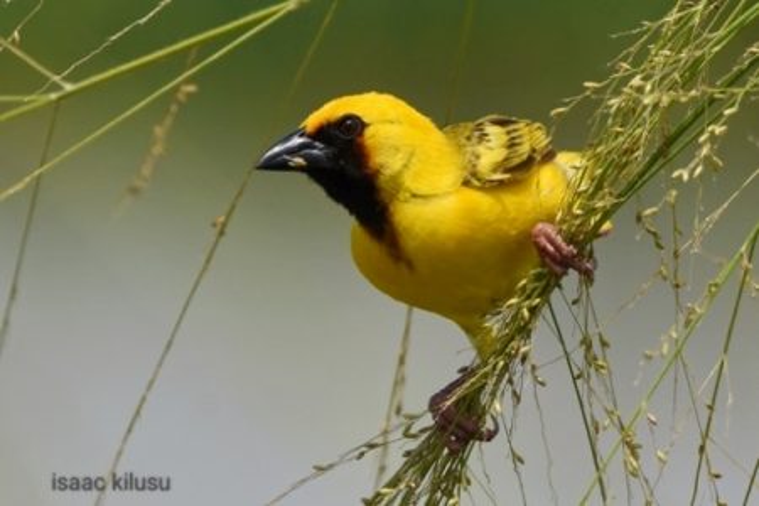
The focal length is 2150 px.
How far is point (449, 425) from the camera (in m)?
0.319
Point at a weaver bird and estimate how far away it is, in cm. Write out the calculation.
Position in the image: (437, 211)
Endpoints: (333, 100), (511, 292)
Size in the image = sqrt((511 - 333)^2 + (292 - 100)^2) = 262 px
Physical size: about 5.2 cm
Distance from the camera = focal length * physical size / size in the image = 2150 * 5.2 / 262 = 42.7 cm
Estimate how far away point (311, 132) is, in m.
0.428
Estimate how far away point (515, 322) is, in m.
0.320
